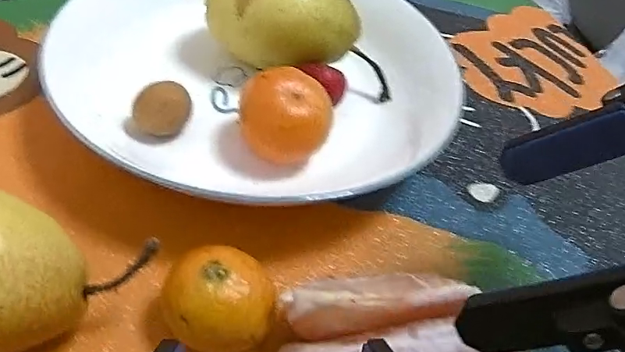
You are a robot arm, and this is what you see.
To bring the pear over to the longan, does the robot need to move it down or up in the image? Down
quick one: does the longan move right or left to get to the pear? Right
Against the tangerine, is the longan positioned right or left in this shot? Left
